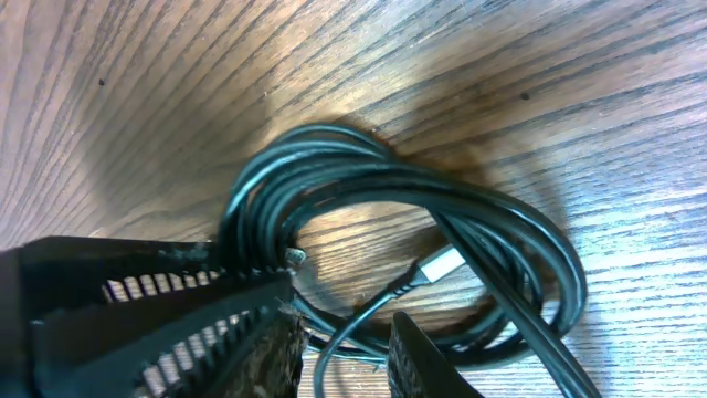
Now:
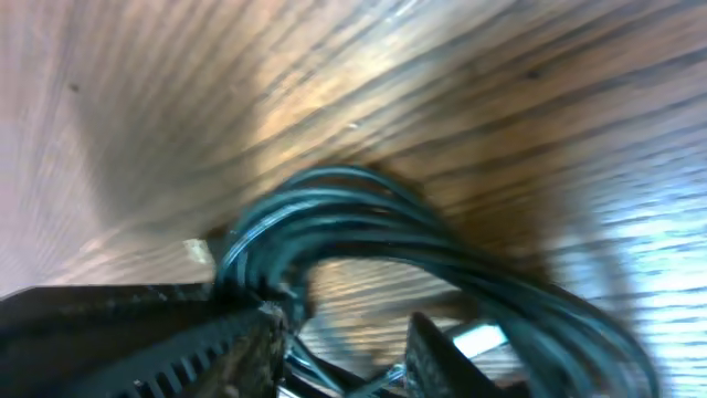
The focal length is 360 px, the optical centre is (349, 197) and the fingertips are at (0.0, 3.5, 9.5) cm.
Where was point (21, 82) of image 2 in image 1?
[44, 75]
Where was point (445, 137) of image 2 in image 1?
[453, 142]
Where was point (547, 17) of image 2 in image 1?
[537, 54]
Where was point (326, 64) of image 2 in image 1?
[355, 78]
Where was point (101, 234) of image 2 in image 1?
[111, 223]
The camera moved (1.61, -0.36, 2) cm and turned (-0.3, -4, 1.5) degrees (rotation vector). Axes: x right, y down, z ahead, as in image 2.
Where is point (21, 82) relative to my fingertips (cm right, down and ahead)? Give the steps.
In image 1: (44, 75)
Lens distortion: small
With the camera's turn undone = (44, 75) rotated by (0.3, 4, -1.5) degrees = (81, 87)
Disparity in x = 81 - 21 = 60 px
Pixels from centre = 81 - 349 = -268 px
Depth = (focal length * move right - pixels from centre * move ahead) / disparity = (360 * 1.61 - (-268) * 2) / 60 = (579.6 - (-536)) / 60 = 1115.6 / 60 = 18.6 cm
Right of the camera ~ -17.2 cm
Down from the camera ~ -6.0 cm
From the fingertips = (right, down, depth) - fingertips = (-17.2, -6.0, 18.6) - (0.0, 3.5, 9.5) = (-17.2, -9.5, 9.1) cm
Between the fingers? no
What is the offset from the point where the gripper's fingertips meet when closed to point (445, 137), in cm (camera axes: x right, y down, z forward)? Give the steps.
In image 1: (453, 142)
Lens distortion: small
With the camera's turn undone = (453, 142) rotated by (0.3, 4, -1.5) degrees = (479, 136)
Disparity in x = 479 - 445 = 34 px
Pixels from centre = 479 - 349 = 130 px
Depth = (focal length * move right - pixels from centre * move ahead) / disparity = (360 * 1.61 - 130 * 2) / 34 = (579.6 - 260) / 34 = 319.6 / 34 = 9.4 cm
Right of the camera = (x - centre x) * depth / focal length = (445 - 349) * 9.4 / 360 = 2.5 cm
Down from the camera = (y - centre y) * depth / focal length = (137 - 197) * 9.4 / 360 = -1.6 cm
From the fingertips = (right, down, depth) - fingertips = (2.5, -1.6, 9.4) - (0.0, 3.5, 9.5) = (2.5, -5.1, -0.1) cm
Between the fingers? no
